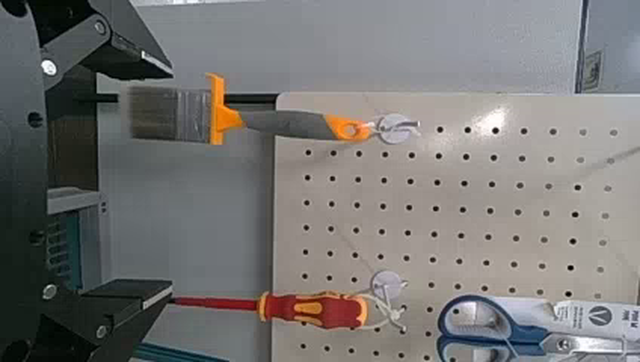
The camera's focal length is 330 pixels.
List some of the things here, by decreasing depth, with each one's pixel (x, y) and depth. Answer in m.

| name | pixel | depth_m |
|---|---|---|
| white hook | [387, 285] | 0.370 |
| white pegboard | [497, 195] | 0.354 |
| blue handled scissors | [494, 335] | 0.335 |
| red yellow screwdriver | [326, 309] | 0.290 |

